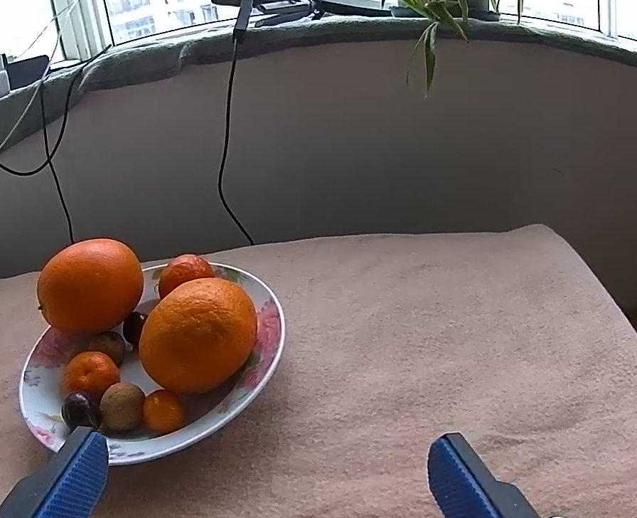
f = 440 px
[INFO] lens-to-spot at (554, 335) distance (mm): 274
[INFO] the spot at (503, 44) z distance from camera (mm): 439
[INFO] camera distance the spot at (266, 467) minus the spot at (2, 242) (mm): -327
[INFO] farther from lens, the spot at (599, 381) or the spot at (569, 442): spot at (599, 381)
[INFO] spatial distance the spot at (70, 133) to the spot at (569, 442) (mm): 575
